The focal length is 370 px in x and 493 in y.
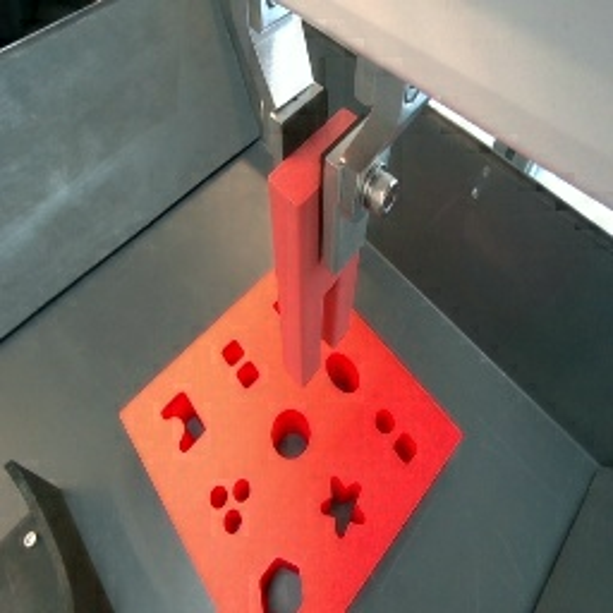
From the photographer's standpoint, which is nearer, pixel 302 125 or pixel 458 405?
pixel 302 125

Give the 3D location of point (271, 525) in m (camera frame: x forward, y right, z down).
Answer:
(0.313, -0.023, 0.139)

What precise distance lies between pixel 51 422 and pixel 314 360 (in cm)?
35.8

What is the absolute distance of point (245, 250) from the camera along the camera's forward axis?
0.501m

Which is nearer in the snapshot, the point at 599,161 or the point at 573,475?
the point at 599,161

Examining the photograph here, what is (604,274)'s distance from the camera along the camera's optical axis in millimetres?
312

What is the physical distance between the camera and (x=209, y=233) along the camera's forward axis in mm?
513

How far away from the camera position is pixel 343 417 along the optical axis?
1.153 ft

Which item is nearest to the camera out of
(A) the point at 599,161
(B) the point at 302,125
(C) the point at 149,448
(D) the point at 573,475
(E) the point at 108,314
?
(A) the point at 599,161

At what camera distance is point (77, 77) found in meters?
0.462

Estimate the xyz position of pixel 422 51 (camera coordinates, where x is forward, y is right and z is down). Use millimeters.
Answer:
(71, 24, -37)

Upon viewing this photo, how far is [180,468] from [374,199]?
0.943 feet

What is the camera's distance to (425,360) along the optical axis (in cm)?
43.0

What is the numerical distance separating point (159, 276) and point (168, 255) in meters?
0.028

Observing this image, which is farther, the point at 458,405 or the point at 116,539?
the point at 458,405

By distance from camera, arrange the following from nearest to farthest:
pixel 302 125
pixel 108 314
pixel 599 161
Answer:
pixel 599 161, pixel 302 125, pixel 108 314

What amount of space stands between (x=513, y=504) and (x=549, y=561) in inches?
1.72

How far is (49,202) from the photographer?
458 mm

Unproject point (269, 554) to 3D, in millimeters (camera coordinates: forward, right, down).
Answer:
(304, -25, 152)

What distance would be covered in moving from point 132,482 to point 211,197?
30.4 centimetres

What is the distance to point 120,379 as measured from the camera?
0.424 meters

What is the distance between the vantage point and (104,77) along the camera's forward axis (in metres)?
0.476
